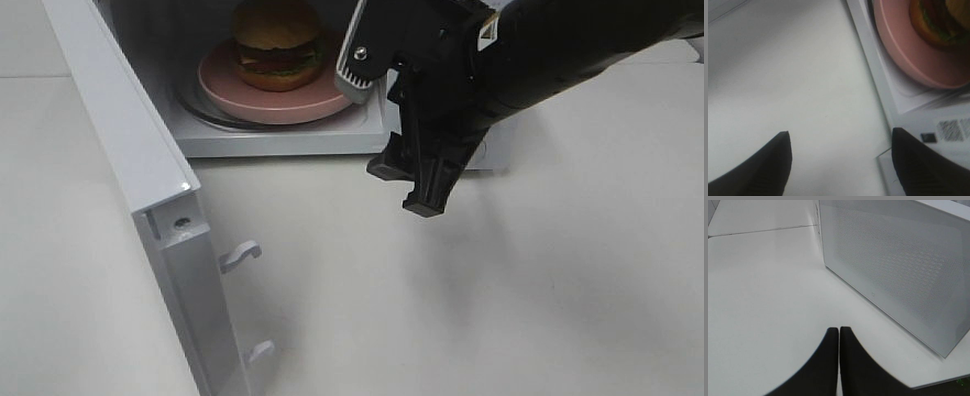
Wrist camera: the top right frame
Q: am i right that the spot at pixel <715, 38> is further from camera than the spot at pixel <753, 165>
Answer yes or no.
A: Yes
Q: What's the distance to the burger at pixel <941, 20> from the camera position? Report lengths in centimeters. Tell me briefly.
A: Close to 28.6cm.
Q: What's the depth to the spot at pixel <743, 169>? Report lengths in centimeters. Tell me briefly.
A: The camera is 7.8cm from the spot at pixel <743, 169>.
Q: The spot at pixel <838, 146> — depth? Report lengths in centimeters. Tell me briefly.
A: That's 28.7cm.
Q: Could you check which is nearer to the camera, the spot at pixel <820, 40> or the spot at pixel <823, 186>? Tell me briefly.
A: Closer: the spot at pixel <823, 186>
